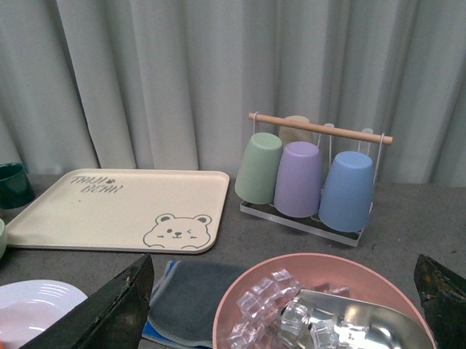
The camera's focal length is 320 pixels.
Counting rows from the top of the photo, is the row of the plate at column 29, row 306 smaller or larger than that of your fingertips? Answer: larger
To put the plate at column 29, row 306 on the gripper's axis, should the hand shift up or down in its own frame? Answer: down
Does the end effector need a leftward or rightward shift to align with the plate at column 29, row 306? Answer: left
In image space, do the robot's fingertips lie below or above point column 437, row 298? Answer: above
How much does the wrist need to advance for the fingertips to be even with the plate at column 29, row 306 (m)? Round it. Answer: 0.20 m
